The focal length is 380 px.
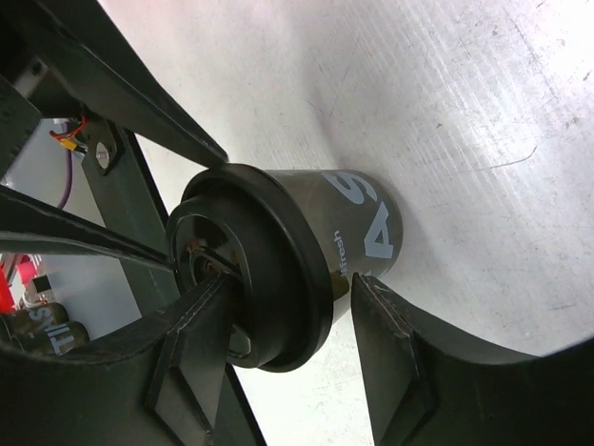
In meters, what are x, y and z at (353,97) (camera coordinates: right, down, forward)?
(0.032, -0.070, 0.210)

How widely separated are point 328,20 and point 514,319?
7.27 inches

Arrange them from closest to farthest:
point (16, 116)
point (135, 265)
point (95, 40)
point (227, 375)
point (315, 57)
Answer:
point (95, 40) → point (16, 116) → point (315, 57) → point (227, 375) → point (135, 265)

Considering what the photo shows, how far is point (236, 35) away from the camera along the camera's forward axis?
257 mm

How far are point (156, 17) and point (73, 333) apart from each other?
0.524m

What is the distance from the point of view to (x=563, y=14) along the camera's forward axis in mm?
144

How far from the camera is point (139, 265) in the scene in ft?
1.421

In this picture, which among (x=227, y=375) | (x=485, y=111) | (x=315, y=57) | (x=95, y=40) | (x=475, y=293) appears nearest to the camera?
(x=95, y=40)

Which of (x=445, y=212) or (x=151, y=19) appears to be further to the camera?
(x=151, y=19)

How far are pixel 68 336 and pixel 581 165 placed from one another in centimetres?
69.3

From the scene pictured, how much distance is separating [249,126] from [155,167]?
0.477ft

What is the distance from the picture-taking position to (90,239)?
12.1cm

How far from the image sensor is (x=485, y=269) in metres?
0.184

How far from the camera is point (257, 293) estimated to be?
0.392 ft

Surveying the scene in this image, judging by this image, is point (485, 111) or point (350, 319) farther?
point (350, 319)

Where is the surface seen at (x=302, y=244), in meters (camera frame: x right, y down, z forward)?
(0.002, 0.007, 0.123)

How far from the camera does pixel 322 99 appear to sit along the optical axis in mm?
224

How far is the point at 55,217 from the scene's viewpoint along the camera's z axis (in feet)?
0.373

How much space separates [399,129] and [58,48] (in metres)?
0.152

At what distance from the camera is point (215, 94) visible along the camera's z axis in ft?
0.937

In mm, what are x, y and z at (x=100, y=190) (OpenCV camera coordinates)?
(-246, -41, 465)

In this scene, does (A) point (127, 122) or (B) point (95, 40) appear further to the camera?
(A) point (127, 122)

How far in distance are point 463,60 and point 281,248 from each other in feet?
0.406
